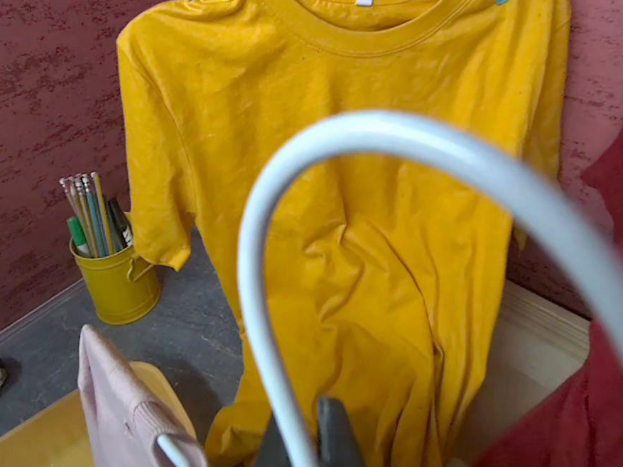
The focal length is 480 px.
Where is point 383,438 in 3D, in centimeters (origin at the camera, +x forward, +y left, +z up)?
(48.6, -6.8, -17.7)

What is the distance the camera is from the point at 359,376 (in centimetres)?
53.3

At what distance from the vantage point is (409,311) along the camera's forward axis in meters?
0.534

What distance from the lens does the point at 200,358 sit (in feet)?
2.091

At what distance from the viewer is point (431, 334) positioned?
51.6cm

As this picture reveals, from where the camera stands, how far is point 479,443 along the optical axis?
52.9 centimetres

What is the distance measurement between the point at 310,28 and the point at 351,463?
364mm

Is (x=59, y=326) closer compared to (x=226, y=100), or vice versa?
(x=226, y=100)

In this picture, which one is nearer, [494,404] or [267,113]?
[267,113]

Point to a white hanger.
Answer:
[403,132]

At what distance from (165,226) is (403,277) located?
258 millimetres

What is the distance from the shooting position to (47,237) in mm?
747

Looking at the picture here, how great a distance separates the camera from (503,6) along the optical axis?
0.411 m

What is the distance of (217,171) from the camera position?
0.476 meters

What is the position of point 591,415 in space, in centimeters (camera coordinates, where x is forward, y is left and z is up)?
(39.6, -21.5, -12.7)

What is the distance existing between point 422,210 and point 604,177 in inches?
7.15

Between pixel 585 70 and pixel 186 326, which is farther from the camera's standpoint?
pixel 186 326

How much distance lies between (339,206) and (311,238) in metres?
0.051
